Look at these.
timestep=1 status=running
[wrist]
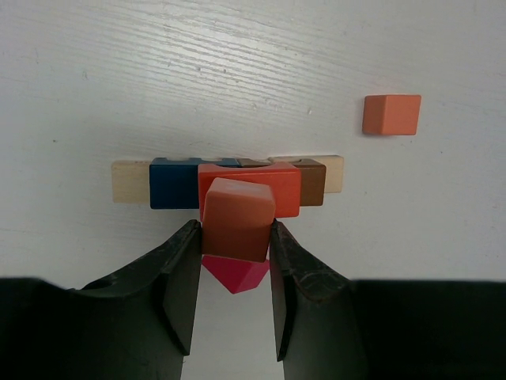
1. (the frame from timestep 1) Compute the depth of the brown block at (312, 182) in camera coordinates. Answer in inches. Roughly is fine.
9 in
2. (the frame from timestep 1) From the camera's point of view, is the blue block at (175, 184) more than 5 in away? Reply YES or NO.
YES
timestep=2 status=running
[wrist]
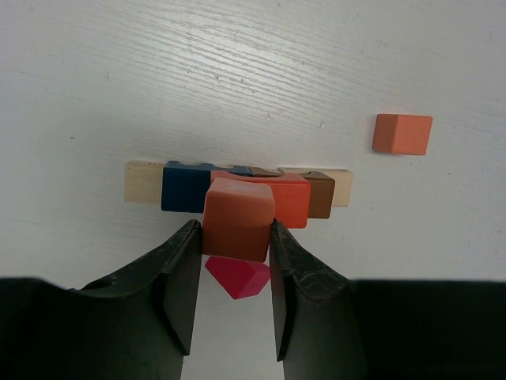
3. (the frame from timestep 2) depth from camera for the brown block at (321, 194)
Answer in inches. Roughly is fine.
9 in
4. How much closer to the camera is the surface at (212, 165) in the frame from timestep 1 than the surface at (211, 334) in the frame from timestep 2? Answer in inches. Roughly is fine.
4 in
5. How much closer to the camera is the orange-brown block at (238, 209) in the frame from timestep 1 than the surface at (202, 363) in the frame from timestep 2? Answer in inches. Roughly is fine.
6 in
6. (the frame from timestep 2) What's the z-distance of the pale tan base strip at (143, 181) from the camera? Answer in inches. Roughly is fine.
9 in
